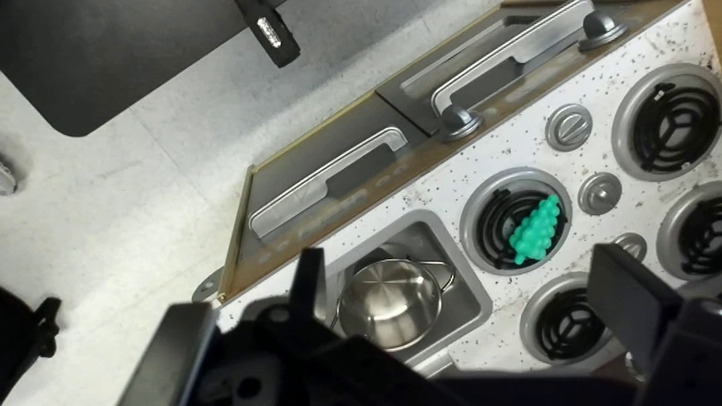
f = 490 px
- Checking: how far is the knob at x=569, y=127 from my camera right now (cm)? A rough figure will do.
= 54
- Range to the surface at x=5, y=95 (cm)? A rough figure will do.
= 97
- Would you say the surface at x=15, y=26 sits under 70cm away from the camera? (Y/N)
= Y
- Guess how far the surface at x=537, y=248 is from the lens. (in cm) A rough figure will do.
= 56
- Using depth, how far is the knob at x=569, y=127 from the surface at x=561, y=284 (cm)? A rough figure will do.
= 20
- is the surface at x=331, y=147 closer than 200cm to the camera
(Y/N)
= Y
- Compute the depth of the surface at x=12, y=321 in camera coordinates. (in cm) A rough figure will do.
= 106
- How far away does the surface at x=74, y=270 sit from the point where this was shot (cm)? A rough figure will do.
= 111
